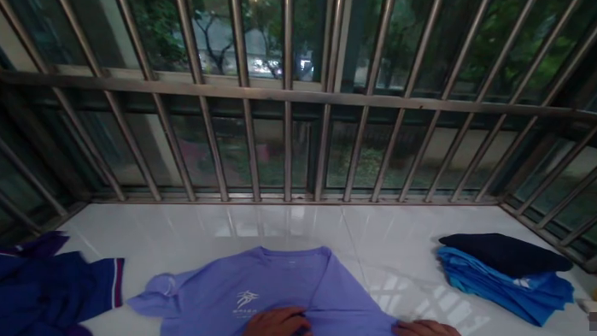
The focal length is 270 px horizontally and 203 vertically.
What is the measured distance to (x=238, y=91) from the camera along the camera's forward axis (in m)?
0.693

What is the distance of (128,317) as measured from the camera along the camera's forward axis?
465mm

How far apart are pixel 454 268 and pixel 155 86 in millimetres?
885

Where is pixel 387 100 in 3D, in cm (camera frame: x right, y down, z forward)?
(23.0, -21.3, 70.6)

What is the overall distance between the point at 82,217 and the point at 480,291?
1.129 metres

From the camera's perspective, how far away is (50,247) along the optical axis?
67.6cm

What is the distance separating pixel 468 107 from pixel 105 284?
102.1cm

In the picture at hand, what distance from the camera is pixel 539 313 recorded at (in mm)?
415

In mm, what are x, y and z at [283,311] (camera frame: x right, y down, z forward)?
(-29, 346, 427)

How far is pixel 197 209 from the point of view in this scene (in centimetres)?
92.6

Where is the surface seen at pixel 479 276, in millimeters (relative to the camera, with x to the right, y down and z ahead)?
(413, 320, 504)

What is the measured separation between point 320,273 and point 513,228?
73.9 centimetres

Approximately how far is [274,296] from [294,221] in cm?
48.7

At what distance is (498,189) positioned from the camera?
95.3 cm

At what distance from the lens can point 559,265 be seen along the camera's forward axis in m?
0.494

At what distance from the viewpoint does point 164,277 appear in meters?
0.552

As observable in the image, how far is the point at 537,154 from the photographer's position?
0.856m
